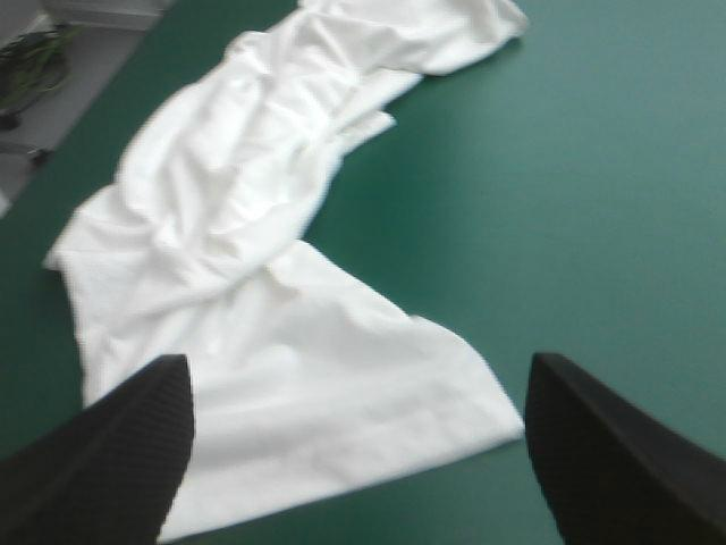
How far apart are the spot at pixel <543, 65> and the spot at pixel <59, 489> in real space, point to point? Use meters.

0.457 meters

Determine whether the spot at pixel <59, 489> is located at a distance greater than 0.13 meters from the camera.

nope

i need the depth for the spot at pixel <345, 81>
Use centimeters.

42.3 centimeters

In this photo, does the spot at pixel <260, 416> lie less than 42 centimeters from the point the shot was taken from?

yep

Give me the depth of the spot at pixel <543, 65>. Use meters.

0.451 meters

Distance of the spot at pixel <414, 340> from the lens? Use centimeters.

28.8 centimeters

